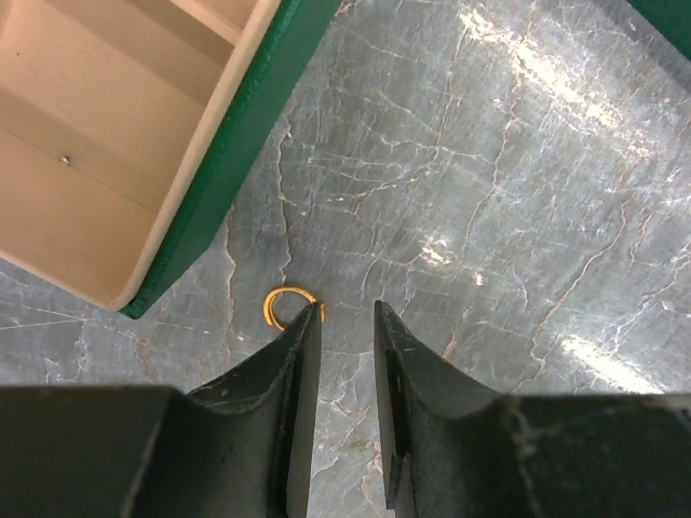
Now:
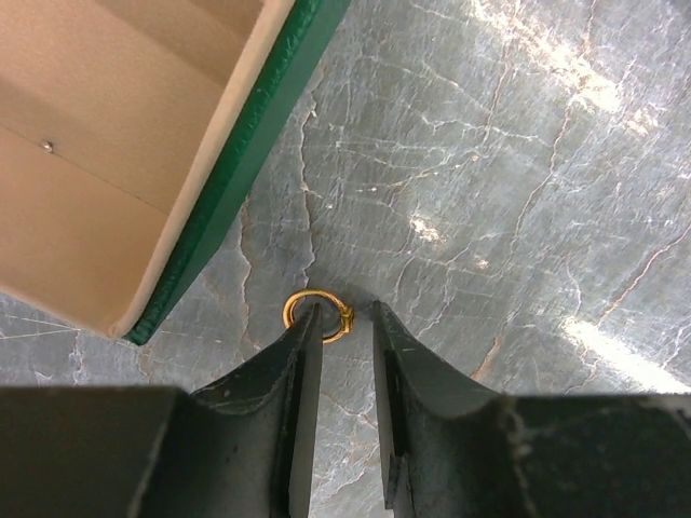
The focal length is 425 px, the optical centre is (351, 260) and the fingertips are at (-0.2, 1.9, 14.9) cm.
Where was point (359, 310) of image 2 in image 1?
[330, 306]
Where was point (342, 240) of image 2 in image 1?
[315, 243]
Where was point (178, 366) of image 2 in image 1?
[171, 354]
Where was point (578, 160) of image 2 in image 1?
[517, 175]
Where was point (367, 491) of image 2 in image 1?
[341, 477]
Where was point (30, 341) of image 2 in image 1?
[42, 330]
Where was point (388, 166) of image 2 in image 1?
[353, 179]
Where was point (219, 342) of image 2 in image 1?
[207, 333]
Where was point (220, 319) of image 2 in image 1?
[209, 312]
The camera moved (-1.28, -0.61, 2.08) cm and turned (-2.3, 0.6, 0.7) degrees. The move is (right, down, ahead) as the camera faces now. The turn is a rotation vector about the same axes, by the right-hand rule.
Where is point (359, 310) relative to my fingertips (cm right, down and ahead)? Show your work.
Match in image 1: (330, 306)
Lens distortion: small
Corrected for the turn = (330, 306) rotated by (2.3, -0.6, -0.7) degrees = (326, 289)
Shift in x = 326 - 359 = -33 px
Pixels from centre = 326 - 351 = -25 px
Depth = (focal length × move right - pixels from centre × move ahead) / shift = (425 × (-1.28) - (-25) × 2.08) / (-33) = (-544 - (-52)) / (-33) = -492 / (-33) = 14.9 cm
Right of the camera = (x - centre x) × depth / focal length = (359 - 351) × 14.9 / 425 = 0.3 cm
Down from the camera = (y - centre y) × depth / focal length = (310 - 260) × 14.9 / 425 = 1.8 cm
Offset = (right, down, depth) - fingertips = (0.3, 1.8, 14.9) - (-0.2, 1.9, 14.9) = (0.5, -0.1, 0.0) cm
Between the fingers? yes
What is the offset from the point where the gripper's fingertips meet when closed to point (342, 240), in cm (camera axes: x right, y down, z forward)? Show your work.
Match in image 1: (315, 243)
Lens distortion: small
Corrected for the turn = (315, 243) rotated by (2.3, -0.6, -0.7) degrees = (310, 226)
Shift in x = 310 - 342 = -32 px
Pixels from centre = 310 - 351 = -41 px
Depth = (focal length × move right - pixels from centre × move ahead) / shift = (425 × (-1.28) - (-41) × 2.08) / (-32) = (-544 - (-85.28)) / (-32) = -458.72 / (-32) = 14.3 cm
Right of the camera = (x - centre x) × depth / focal length = (342 - 351) × 14.3 / 425 = -0.3 cm
Down from the camera = (y - centre y) × depth / focal length = (240 - 260) × 14.3 / 425 = -0.7 cm
Offset = (right, down, depth) - fingertips = (-0.3, -0.7, 14.3) - (-0.2, 1.9, 14.9) = (-0.1, -2.6, -0.6) cm
Between the fingers? no
